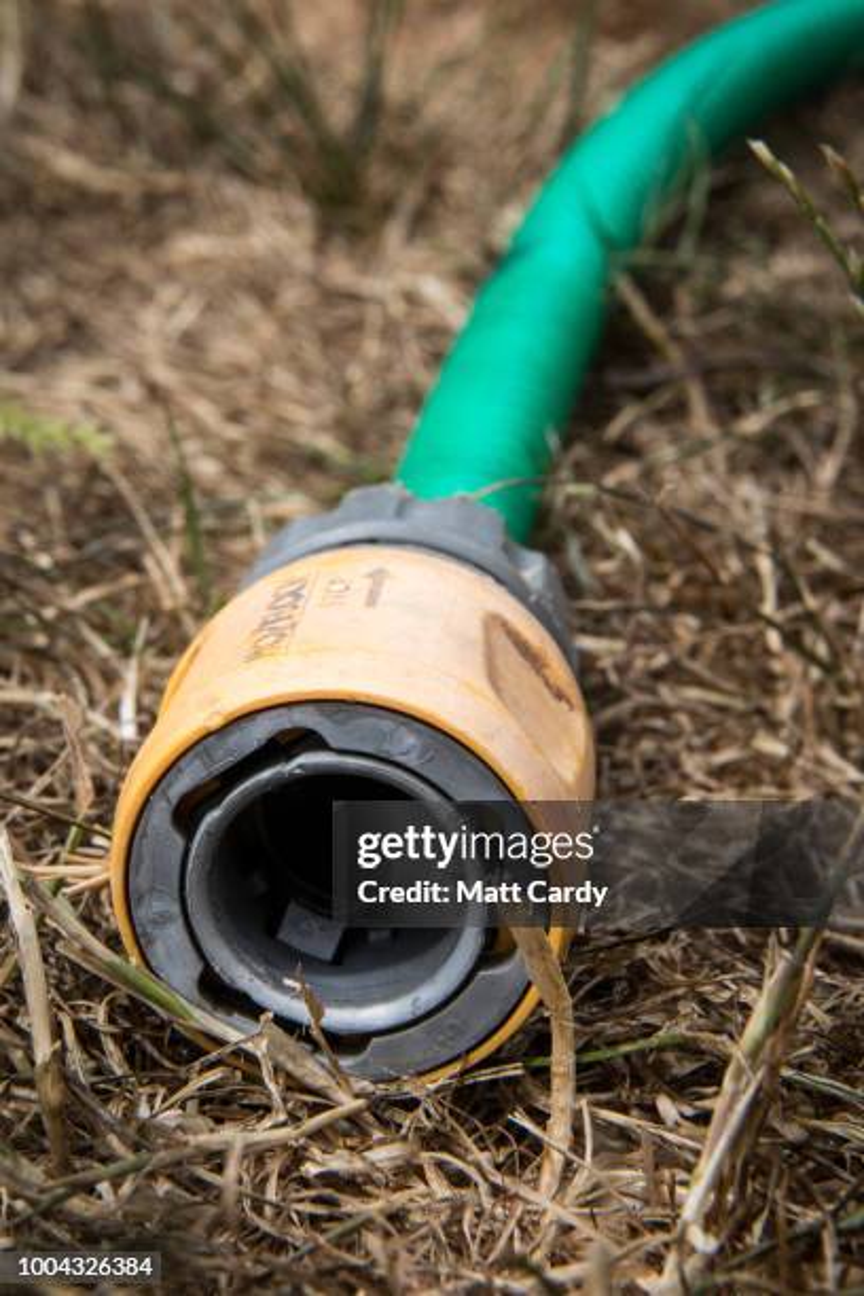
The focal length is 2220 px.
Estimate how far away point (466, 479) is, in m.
0.24
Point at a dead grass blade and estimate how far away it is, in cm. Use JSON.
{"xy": [176, 1002], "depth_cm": 19.9}
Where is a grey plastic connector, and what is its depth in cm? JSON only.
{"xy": [430, 534], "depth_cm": 21.4}
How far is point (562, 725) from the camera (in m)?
0.20
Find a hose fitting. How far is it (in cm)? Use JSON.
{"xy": [350, 723], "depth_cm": 19.1}
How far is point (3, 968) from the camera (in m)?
0.21
